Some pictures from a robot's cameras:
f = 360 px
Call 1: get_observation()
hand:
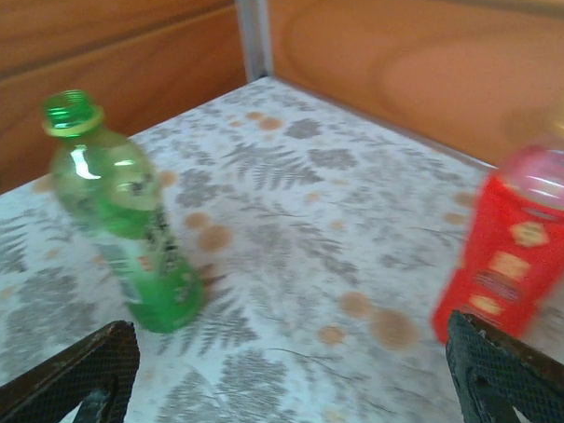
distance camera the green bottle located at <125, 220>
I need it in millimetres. It's about 239 millimeters away.
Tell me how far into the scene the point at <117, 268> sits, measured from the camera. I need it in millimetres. It's 273 millimeters away.
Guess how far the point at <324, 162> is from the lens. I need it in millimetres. Its depth is about 508 millimeters.
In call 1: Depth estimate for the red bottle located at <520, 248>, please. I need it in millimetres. Around 210 millimeters.
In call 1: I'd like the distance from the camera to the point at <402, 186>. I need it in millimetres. 458 millimeters.
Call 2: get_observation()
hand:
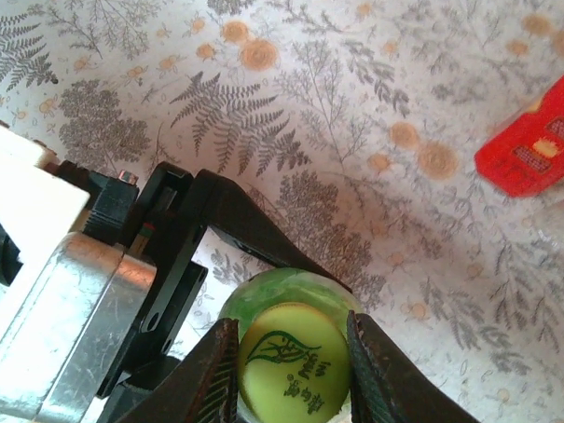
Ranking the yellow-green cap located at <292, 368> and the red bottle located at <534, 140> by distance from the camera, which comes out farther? The red bottle sits farther back.
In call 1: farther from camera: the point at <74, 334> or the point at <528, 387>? My answer is the point at <74, 334>.
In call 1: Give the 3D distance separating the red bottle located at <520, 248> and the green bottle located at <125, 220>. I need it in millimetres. It comes to 245 millimeters.
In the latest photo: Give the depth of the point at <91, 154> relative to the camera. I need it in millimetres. Maybe 360 millimeters.
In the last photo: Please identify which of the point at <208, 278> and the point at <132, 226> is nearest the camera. The nearer one is the point at <132, 226>.
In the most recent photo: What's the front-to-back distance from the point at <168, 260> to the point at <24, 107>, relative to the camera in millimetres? The point at <24, 107> sits 234 millimeters further back.
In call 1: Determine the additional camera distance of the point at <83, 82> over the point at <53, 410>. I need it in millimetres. By about 518 millimeters.
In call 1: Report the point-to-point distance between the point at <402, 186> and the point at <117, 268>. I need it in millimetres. The distance is about 340 millimeters.
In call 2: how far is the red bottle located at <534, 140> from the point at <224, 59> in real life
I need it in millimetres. Somewhere around 299 millimeters.
